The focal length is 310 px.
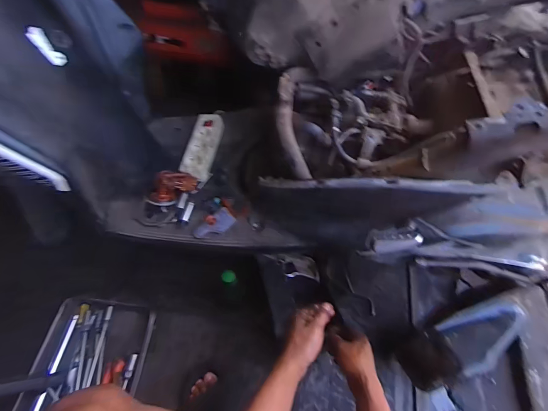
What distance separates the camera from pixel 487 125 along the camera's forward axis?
0.36 m

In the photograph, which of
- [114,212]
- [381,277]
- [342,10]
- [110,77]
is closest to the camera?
[342,10]

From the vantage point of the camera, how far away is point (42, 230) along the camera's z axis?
77.4cm

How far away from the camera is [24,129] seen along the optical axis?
0.47 m

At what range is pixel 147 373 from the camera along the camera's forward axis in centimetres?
71.3

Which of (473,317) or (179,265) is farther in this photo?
(179,265)

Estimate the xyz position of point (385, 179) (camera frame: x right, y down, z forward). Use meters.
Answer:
(0.158, -0.037, 0.430)

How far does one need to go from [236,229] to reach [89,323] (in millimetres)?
486

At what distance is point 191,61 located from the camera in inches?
44.33

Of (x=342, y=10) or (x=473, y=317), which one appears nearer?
(x=342, y=10)

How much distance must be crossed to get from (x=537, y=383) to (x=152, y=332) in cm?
97.1

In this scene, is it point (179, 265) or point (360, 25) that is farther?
point (179, 265)

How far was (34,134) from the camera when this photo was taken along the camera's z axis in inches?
19.24

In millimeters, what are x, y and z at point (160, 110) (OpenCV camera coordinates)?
(-413, -344, 1105)

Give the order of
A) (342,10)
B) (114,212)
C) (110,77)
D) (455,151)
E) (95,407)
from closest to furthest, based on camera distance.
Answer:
(95,407), (455,151), (342,10), (110,77), (114,212)

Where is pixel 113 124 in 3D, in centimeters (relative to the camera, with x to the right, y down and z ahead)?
(-32.0, -16.2, 60.9)

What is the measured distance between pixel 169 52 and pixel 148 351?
938mm

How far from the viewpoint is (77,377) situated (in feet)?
2.29

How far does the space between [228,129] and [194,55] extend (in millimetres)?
492

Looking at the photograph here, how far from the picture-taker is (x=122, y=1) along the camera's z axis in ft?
3.35

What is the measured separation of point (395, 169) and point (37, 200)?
0.79 meters

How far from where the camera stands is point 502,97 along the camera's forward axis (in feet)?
1.64

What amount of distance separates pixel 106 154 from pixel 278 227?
14.77 inches
